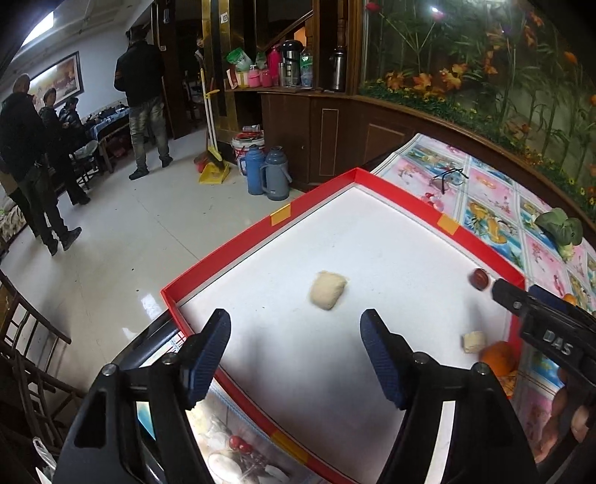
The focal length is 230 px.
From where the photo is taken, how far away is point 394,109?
99.5cm

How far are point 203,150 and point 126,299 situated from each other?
199.5 centimetres

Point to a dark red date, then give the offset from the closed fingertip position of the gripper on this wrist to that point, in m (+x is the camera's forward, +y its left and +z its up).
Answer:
[479, 278], offset (0.051, -0.193, 0.007)

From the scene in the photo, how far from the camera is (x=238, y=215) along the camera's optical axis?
1.519 m

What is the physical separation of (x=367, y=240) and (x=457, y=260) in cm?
11.3

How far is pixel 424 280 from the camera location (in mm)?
192

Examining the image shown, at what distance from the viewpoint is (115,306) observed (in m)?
1.008

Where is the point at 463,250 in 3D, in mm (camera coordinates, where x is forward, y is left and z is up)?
(217, -197, 2)

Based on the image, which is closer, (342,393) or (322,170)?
(342,393)

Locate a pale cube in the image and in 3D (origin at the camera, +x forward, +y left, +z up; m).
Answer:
(474, 341), at (0.133, -0.144, -0.072)

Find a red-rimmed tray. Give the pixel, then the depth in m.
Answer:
(261, 227), 0.200 m

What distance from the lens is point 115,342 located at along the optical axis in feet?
2.847

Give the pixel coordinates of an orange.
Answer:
(498, 358)

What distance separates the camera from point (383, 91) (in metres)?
1.022

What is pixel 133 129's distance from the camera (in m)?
1.603

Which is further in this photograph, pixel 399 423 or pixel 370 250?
pixel 370 250

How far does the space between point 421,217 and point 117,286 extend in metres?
1.539

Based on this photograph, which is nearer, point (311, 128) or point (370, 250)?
point (370, 250)

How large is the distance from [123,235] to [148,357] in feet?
5.799

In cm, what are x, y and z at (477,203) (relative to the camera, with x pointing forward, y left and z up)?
(30.9, -32.7, 8.6)

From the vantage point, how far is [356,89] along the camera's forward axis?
3.620 ft
